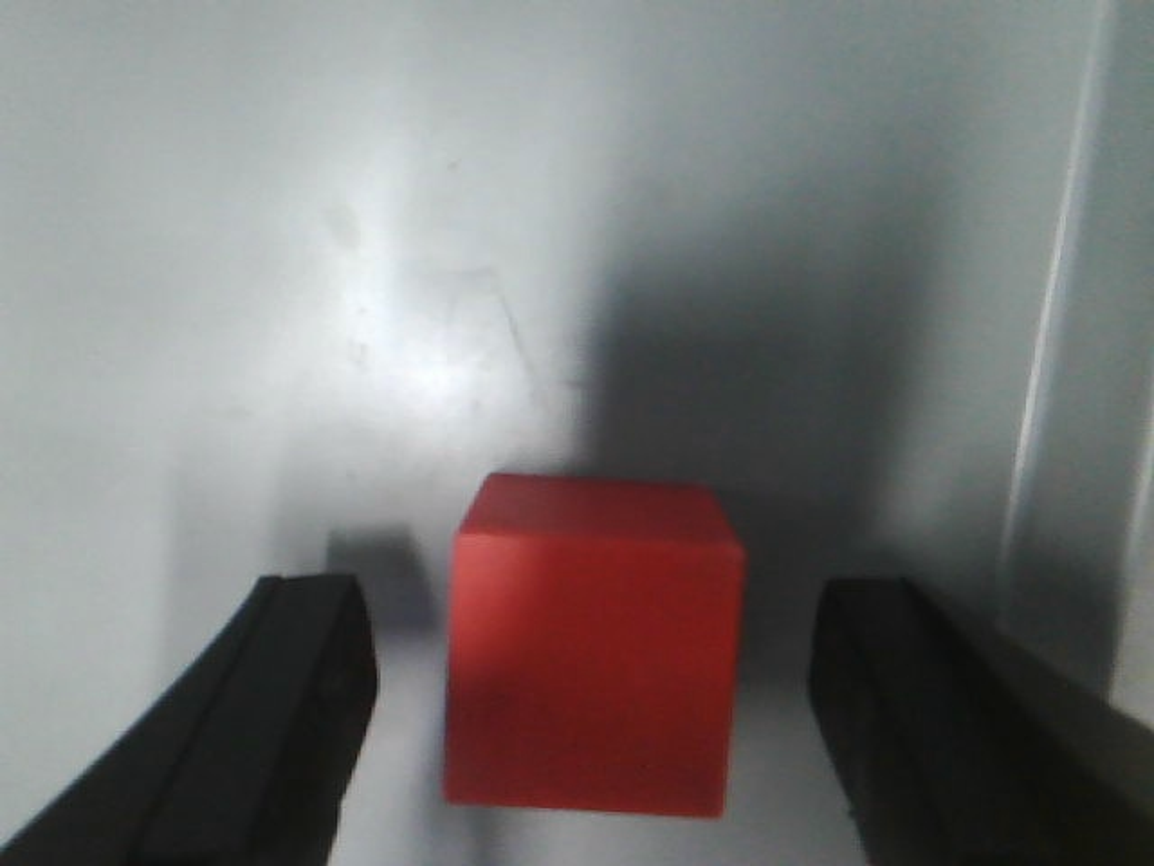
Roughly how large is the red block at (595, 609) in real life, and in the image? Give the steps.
Real size: about 4.4 cm
Endpoints: (584, 808), (603, 480)
Size in the image = sqrt((603 - 584)^2 + (808 - 480)^2) = 329 px
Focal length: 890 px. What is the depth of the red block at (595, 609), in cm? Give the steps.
Depth = focal length * real size / size in the image = 890 * 4.4 / 329 = 11.9 cm
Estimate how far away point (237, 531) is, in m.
0.142
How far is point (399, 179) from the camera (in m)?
0.133
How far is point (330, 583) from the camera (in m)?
0.116
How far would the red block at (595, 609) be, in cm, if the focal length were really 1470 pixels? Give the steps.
Depth = focal length * real size / size in the image = 1470 * 4.4 / 329 = 19.7 cm
